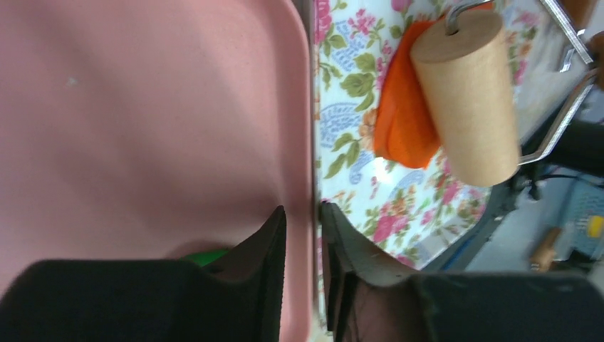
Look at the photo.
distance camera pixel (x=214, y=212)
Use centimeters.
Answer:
13 cm.
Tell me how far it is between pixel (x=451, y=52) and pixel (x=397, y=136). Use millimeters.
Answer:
57 mm.
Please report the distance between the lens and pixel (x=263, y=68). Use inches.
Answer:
5 in.
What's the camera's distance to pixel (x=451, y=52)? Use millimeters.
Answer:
139 mm.
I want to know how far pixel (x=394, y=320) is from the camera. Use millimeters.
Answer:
51 mm.
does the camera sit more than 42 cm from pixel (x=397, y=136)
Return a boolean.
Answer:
False
